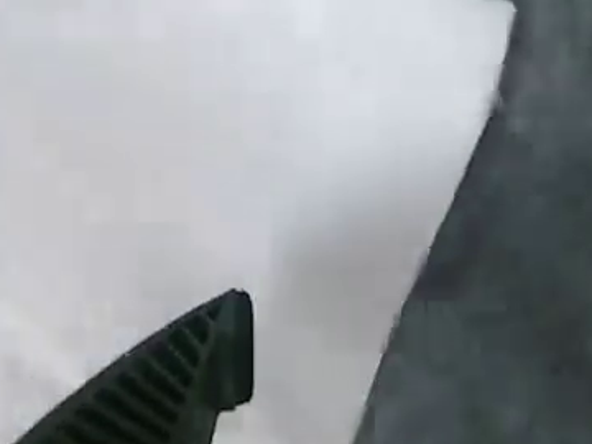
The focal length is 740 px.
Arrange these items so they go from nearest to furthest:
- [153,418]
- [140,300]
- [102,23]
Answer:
[153,418] → [102,23] → [140,300]

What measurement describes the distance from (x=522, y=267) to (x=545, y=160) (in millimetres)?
24

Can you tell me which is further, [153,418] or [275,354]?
[275,354]

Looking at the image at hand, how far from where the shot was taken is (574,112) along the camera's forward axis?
0.150 metres

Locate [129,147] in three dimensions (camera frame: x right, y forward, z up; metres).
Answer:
(-0.033, 0.145, 0.015)

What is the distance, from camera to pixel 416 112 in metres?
0.147

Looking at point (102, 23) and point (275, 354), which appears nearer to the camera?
point (102, 23)

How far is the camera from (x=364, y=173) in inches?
5.94

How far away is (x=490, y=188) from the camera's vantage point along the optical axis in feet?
0.505

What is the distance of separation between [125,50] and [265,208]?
0.135ft

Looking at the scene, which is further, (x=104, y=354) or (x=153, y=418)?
(x=104, y=354)

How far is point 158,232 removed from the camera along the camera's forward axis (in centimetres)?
15.2

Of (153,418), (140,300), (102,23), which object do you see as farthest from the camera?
(140,300)

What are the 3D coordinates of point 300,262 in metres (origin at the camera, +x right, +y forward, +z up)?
(0.001, 0.157, -0.009)

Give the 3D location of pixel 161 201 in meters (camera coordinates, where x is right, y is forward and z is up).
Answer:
(-0.027, 0.150, 0.004)

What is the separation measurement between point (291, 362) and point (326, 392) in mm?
11

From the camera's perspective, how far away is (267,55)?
14.1 cm

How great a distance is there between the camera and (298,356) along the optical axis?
16.5 cm

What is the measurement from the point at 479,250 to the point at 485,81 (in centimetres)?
3.7

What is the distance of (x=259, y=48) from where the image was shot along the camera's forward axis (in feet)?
0.460

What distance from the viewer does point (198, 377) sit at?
109 mm

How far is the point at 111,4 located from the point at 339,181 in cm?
5.5
